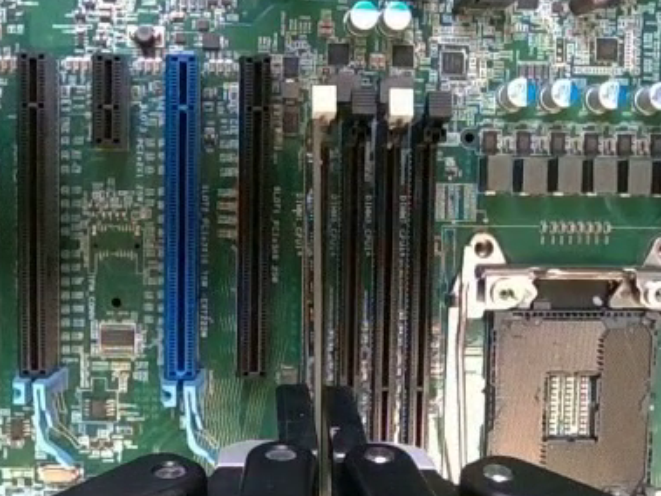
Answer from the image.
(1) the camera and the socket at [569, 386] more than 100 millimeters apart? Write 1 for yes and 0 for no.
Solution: 1
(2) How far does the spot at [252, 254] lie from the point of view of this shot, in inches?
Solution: 7.7
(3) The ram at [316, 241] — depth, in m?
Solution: 0.197
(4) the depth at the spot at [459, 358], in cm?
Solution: 20.7
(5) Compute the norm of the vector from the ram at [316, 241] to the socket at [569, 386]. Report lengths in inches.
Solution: 3.5
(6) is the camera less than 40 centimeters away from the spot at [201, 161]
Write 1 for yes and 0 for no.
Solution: 1
